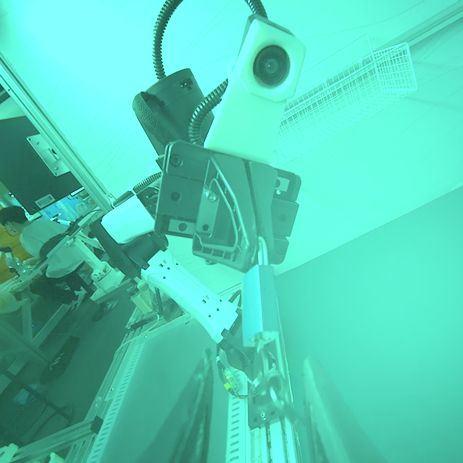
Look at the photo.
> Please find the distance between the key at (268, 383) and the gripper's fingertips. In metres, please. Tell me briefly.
My estimate: 0.016 m.
